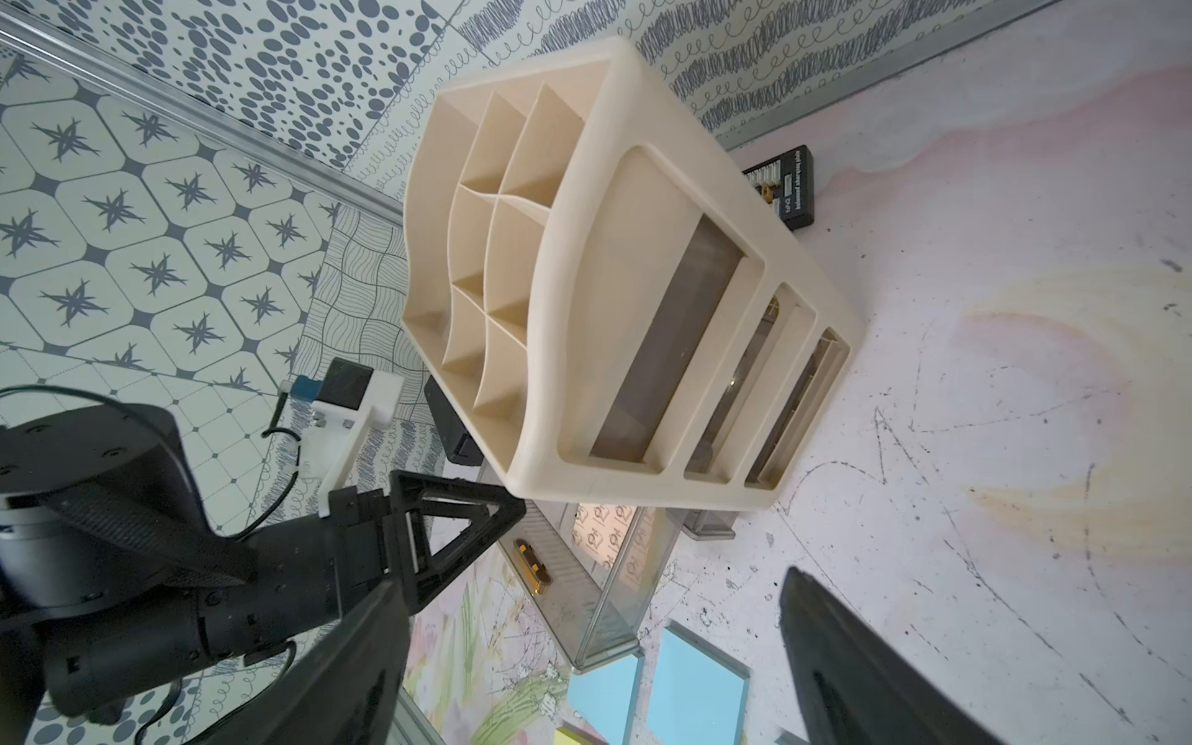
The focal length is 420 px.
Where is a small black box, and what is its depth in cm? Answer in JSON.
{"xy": [785, 187], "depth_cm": 37.9}
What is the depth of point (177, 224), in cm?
56.0
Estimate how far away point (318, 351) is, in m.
0.664
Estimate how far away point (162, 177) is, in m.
0.553
